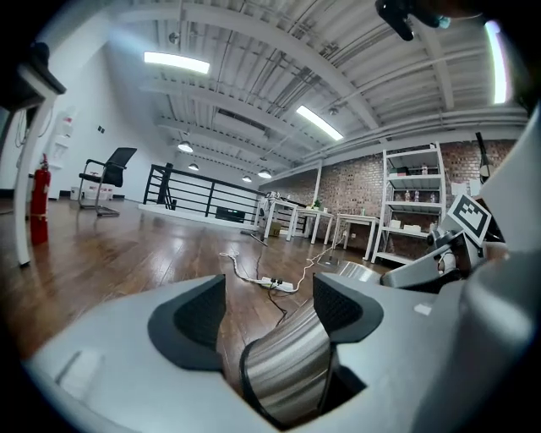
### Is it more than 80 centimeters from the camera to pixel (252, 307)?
no

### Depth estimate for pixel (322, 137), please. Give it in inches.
Approximately 130.7 inches.

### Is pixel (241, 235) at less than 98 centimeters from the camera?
no

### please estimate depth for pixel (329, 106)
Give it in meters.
Somewhere near 2.127 meters.

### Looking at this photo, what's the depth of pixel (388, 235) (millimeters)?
Around 1947 millimeters.

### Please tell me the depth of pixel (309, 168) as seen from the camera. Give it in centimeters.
Depth: 447.8 centimeters.

